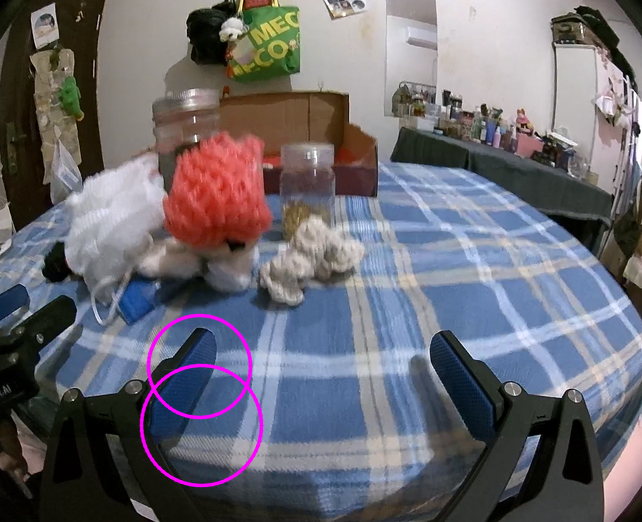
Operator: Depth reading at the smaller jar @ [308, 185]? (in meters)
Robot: roughly 0.182 metres
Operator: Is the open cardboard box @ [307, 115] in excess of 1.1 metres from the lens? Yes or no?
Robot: no
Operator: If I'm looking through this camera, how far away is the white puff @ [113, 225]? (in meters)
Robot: roughly 0.114 metres
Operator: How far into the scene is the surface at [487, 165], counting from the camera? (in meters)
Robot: roughly 0.668 metres
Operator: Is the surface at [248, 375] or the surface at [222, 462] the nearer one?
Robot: the surface at [222, 462]
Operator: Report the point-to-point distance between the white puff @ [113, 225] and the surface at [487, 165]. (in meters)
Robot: roughly 0.901 metres
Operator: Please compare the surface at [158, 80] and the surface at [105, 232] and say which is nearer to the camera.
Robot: the surface at [105, 232]
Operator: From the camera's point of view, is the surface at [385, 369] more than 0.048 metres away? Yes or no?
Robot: yes
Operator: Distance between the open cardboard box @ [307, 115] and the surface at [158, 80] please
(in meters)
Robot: roughly 1.236 metres
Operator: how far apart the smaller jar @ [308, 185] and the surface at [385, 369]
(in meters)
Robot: roughly 0.132 metres
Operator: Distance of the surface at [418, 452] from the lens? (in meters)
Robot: roughly 0.072 metres
